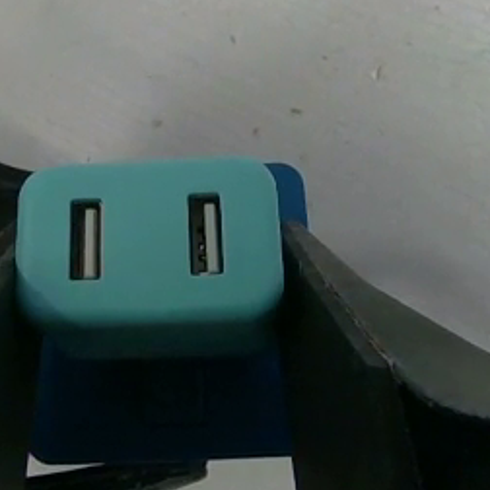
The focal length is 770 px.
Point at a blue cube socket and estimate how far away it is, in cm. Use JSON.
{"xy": [148, 261], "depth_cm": 11.3}
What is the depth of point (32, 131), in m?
0.295
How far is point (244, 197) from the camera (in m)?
0.115
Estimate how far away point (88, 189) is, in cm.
11.8
